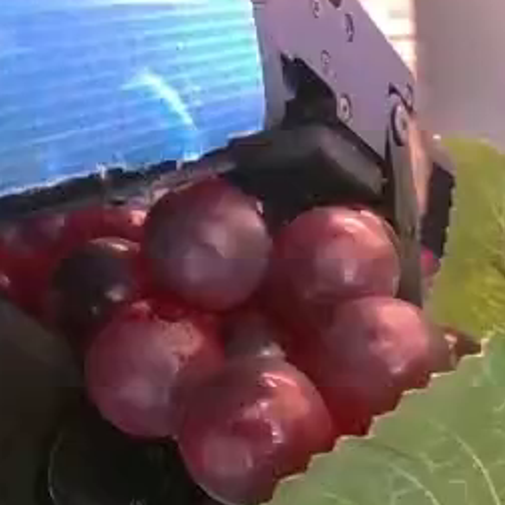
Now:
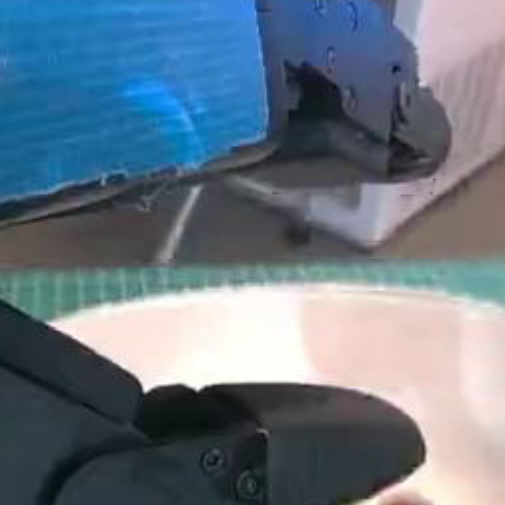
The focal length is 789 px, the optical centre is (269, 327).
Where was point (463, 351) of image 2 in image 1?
out of view
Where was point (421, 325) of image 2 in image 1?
out of view
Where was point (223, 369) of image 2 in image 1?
out of view
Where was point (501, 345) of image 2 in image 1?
out of view
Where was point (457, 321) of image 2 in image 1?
out of view
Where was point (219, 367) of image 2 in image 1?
out of view
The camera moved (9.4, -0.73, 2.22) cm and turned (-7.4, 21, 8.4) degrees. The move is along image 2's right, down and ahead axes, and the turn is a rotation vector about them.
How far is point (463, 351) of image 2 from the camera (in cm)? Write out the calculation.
Match in image 1: out of view, so can't triangulate
Estimated depth ~ 30.6 cm
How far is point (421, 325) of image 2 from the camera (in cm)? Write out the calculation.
Match in image 1: out of view, so can't triangulate
Estimated depth ~ 30.8 cm
